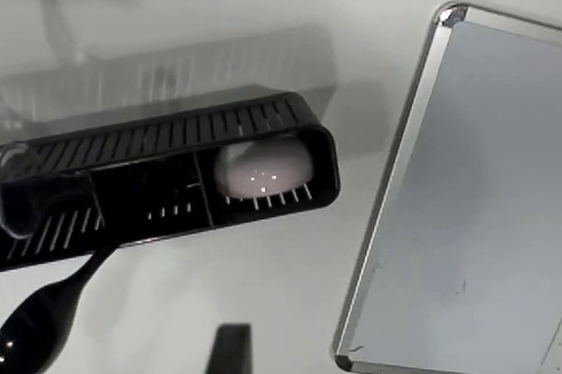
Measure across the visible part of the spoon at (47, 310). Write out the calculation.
True span ~ 3.3 cm
Endpoints: (28, 296), (70, 328)
Span in pixels = sqrt((70 - 28)**2 + (328 - 296)**2) = 53 px
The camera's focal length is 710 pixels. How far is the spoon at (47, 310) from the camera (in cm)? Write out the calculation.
Distance = focal length * true span / span in pixels = 710 * 3.3 / 53 = 44.2 cm
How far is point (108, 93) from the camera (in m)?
0.569
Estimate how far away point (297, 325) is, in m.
0.702
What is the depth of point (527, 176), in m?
0.662
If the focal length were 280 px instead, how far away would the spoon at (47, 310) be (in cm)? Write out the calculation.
Distance = focal length * true span / span in pixels = 280 * 3.3 / 53 = 17.4 cm
